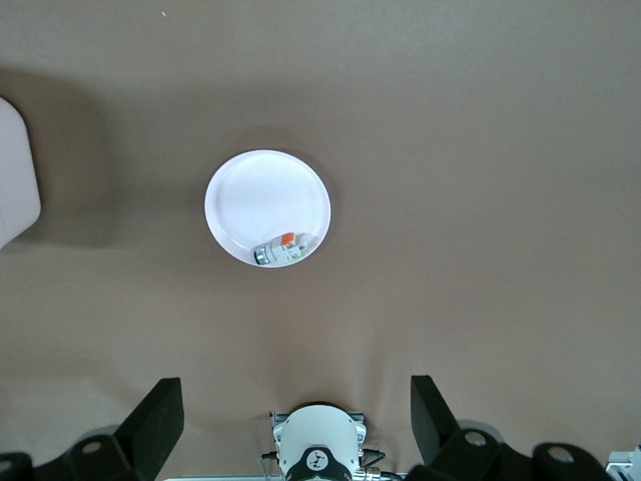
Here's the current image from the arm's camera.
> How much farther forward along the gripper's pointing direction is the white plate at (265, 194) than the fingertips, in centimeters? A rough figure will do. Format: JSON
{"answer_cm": 42}
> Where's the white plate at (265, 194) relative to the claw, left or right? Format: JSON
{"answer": "left"}
